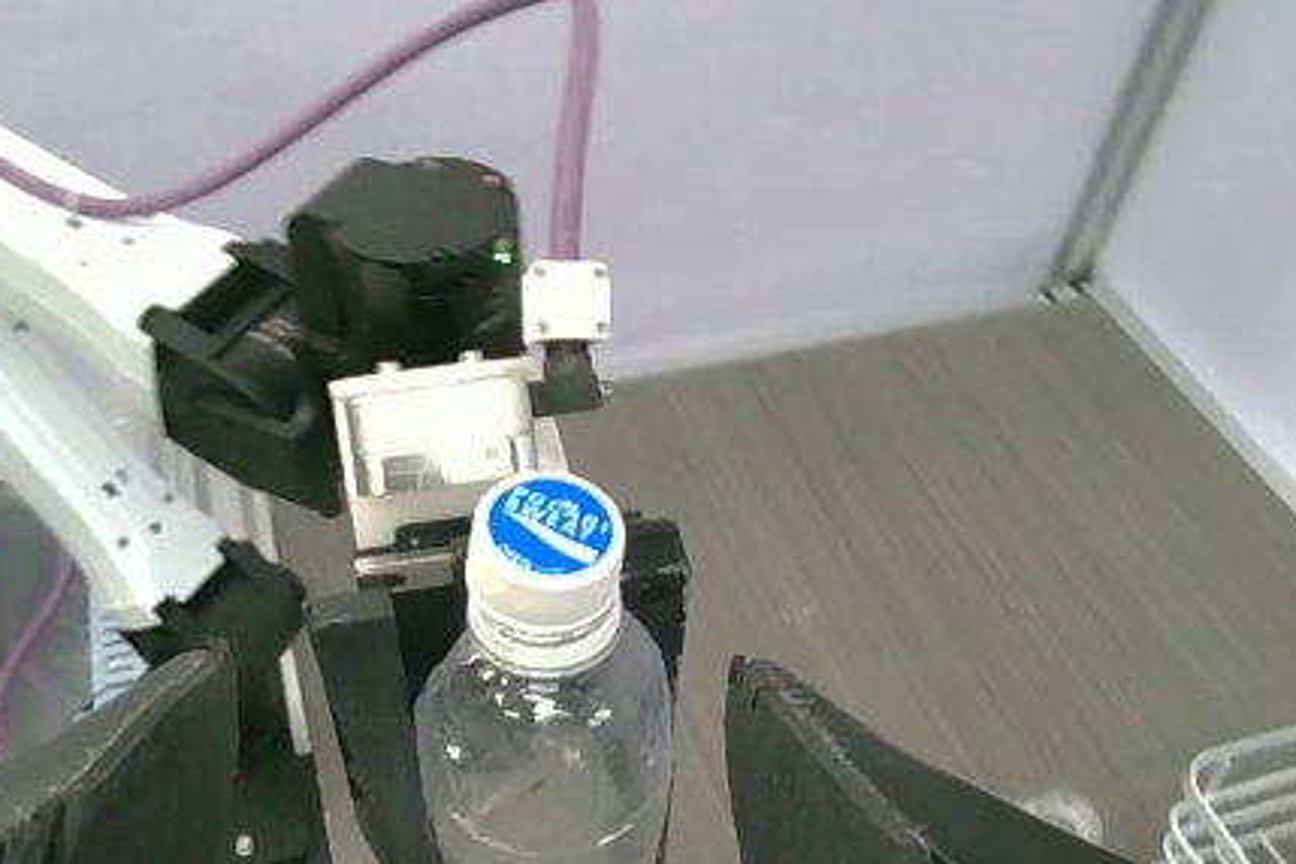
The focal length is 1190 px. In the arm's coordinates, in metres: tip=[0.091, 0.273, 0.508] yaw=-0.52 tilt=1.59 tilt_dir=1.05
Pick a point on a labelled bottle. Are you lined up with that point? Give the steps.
Labelled bottle: pixel (548, 705)
Where the gripper would land if it went straight down: below the picture
Gap right in the picture: about 0.011 m
Gap up in the picture: about 0.045 m
Picture right, in the arm's axes = (cos(yaw), sin(yaw)) = (cos(-0.52), sin(-0.52)) = (0.868, -0.497)
Picture up, in the arm's axes = (-sin(yaw), cos(yaw)) = (0.497, 0.868)
Move = gap right * picture right + gap up * picture up = 0.011 * (0.868, -0.497) + 0.045 * (0.497, 0.868) = (0.032, 0.034) m
Target = tip + move = (0.091, 0.273) + (0.032, 0.034) = (0.123, 0.307) m
Length of the move = sqrt(0.032^2 + 0.034^2) = 0.047 m
Lined up (within 0.02 m)? 0.047 >= 0.02, so no
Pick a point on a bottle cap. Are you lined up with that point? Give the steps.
Bottle cap: pixel (548, 533)
Where the gripper would land if it went straight down: below the picture
Gap right in the picture: about 0.011 m
Gap up in the picture: about 0.059 m
Picture right, in the arm's axes = (cos(yaw), sin(yaw)) = (cos(-0.52), sin(-0.52)) = (0.868, -0.497)
Picture up, in the arm's axes = (-sin(yaw), cos(yaw)) = (0.497, 0.868)
Move = gap right * picture right + gap up * picture up = 0.011 * (0.868, -0.497) + 0.059 * (0.497, 0.868) = (0.039, 0.046) m
Target = tip + move = (0.091, 0.273) + (0.039, 0.046) = (0.130, 0.319) m
Length of the move = sqrt(0.039^2 + 0.046^2) = 0.060 m
Lined up (within 0.02 m)? 0.060 >= 0.02, so no
